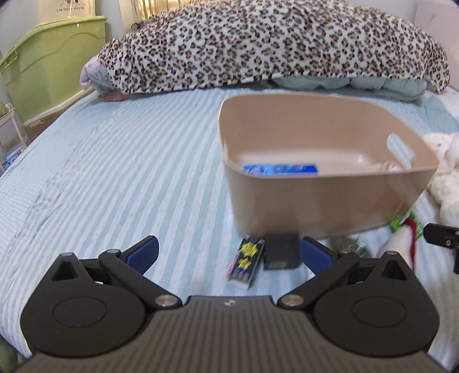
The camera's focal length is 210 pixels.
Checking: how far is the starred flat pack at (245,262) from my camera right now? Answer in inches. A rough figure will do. 8in
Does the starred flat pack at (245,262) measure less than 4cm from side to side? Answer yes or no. yes
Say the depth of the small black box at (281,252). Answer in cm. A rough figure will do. 21cm
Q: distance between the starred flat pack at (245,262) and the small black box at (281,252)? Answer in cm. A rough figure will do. 4cm
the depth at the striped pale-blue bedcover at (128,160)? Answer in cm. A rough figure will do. 39cm
